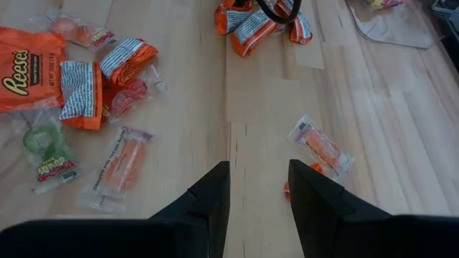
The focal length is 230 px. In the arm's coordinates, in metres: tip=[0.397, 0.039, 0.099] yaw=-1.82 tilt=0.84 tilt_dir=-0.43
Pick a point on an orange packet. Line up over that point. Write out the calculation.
Orange packet: at (32, 54)
Going straight down, the gripper lands at: (219, 204)
Error right in the image ≈ -0.177 m
Error up in the image ≈ 0.121 m
Image right, in the arm's axes = (cos(yaw), sin(yaw)) = (cos(-1.82), sin(-1.82)) = (-0.247, -0.969)
Image up, in the arm's axes = (-sin(yaw), cos(yaw)) = (0.969, -0.247)
Move = error right * image right + error up * image up = -0.177 * (-0.247, -0.969) + 0.121 * (0.969, -0.247) = (0.161, 0.142) m
Goal = tip + move = (0.397, 0.039) + (0.161, 0.142) = (0.558, 0.181) m
Length of the move = sqrt(0.161^2 + 0.142^2) = 0.215 m
Lined up before moving (within 0.02 m)? 0.215 >= 0.02, so no
